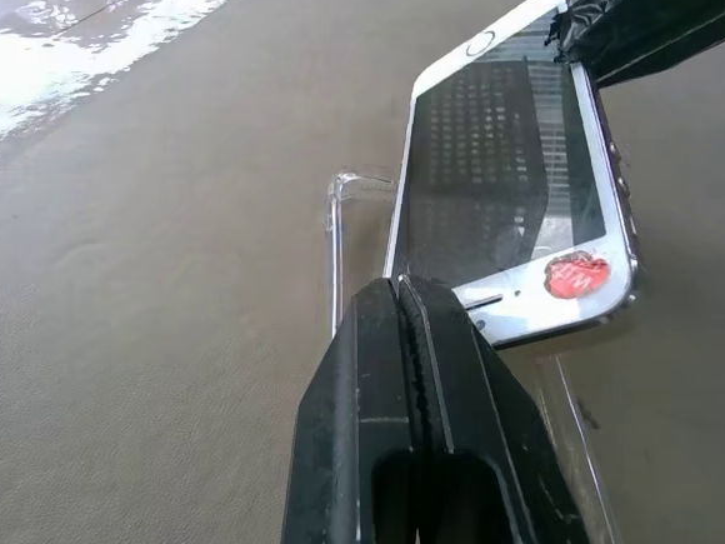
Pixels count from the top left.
[request] Tell me how far it is between the surface at (308, 205) and the surface at (49, 399).
[reply] 8 cm
[request] Check whether the distance from the camera to the black screen is below 20 cm.
[reply] Yep
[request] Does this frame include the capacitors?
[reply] Nope
